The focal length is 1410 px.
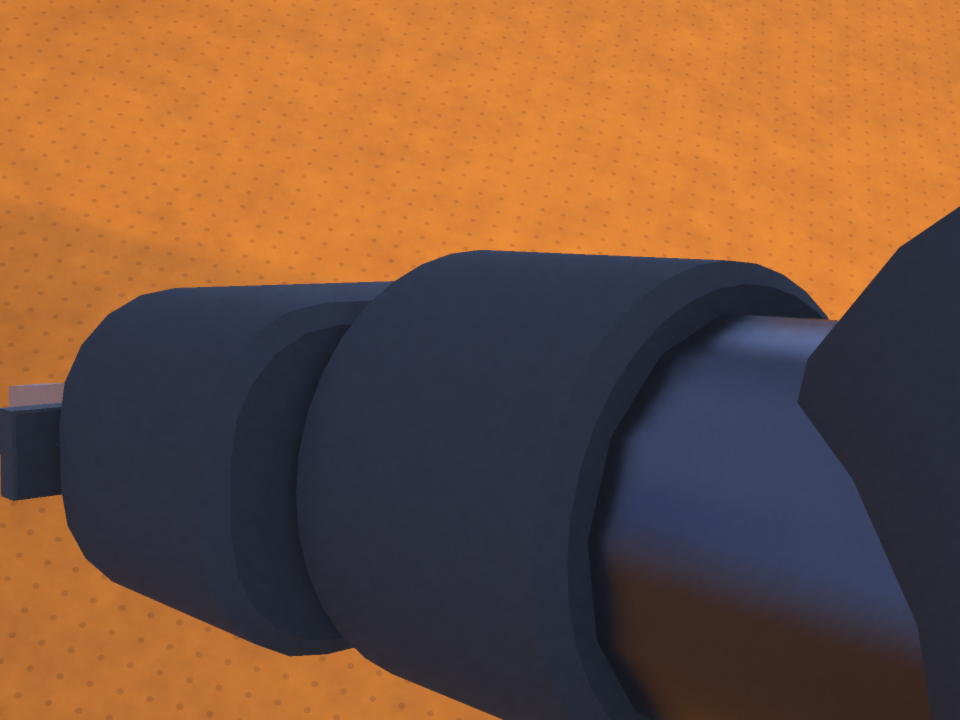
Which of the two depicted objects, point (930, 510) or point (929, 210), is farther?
point (929, 210)

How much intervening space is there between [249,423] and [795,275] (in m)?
1.69

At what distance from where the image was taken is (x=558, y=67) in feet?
6.70

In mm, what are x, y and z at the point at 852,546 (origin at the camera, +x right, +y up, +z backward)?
(38, -19, -145)

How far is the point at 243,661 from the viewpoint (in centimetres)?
130.6

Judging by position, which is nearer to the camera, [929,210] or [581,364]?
[581,364]

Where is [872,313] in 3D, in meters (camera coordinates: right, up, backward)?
(0.040, 0.005, -0.144)

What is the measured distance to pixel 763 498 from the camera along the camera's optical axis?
15.4cm

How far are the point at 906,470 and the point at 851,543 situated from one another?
1.1 centimetres

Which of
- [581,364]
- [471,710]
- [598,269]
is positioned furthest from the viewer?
[471,710]

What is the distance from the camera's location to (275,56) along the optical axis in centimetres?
193.6

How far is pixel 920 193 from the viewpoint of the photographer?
2.00 m

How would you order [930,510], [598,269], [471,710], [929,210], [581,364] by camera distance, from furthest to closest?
[929,210] → [471,710] → [598,269] → [581,364] → [930,510]

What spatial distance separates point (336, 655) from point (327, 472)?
3.813ft

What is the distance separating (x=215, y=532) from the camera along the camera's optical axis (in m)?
0.20

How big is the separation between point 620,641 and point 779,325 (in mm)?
44

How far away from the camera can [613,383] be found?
17.2 centimetres

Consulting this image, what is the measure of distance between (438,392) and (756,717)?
5.9 centimetres

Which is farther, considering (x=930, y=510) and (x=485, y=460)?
(x=485, y=460)

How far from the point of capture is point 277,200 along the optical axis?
1.74 m

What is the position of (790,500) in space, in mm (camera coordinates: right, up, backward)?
(33, -15, -151)

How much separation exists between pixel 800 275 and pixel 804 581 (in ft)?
5.67

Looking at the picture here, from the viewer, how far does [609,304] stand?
180mm
